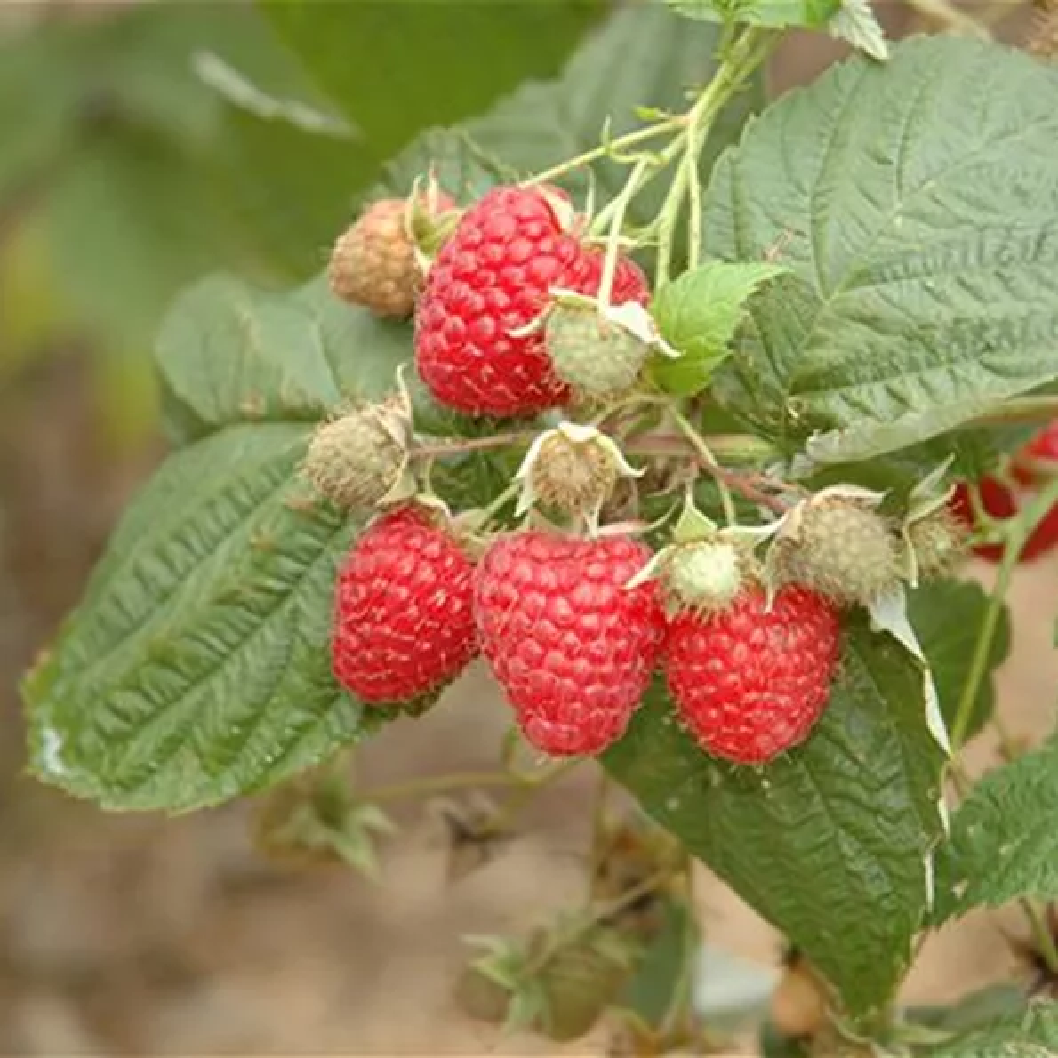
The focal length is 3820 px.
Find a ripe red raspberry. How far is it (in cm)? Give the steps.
Location: (504, 303)
Endpoints: (457, 409), (552, 192)
Apparent size = √((552 − 457)² + (409 − 192)²) = 237 px
True size ≈ 2.3 cm
Distance from the camera = focal length × true size / apparent size = 3820 × 2.3 / 237 = 37.1 cm
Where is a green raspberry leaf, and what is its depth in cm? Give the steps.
Location: (815, 818)
Endpoints: (655, 690), (918, 921)
Apparent size = √((918 − 655)² + (921 − 690)²) = 350 px
True size ≈ 3.7 cm
Distance from the camera = focal length × true size / apparent size = 3820 × 3.7 / 350 = 40.4 cm
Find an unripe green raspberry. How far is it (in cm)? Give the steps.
Location: (384, 253)
Endpoints: (352, 303), (434, 191)
Apparent size = √((434 − 352)² + (303 − 191)²) = 139 px
True size ≈ 1.4 cm
Distance from the camera = focal length × true size / apparent size = 3820 × 1.4 / 139 = 38.5 cm
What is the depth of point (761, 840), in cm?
40.6
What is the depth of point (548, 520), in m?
0.37
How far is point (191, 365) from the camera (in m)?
0.45
